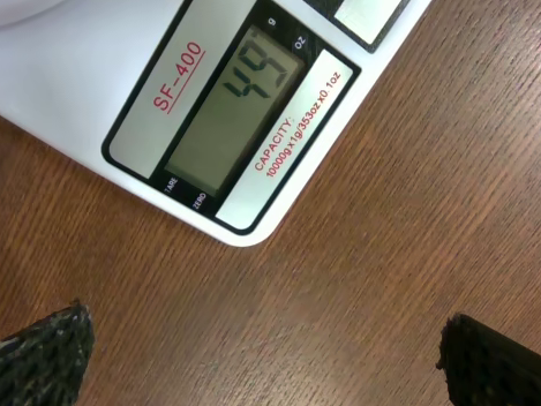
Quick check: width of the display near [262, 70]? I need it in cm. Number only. 1.9
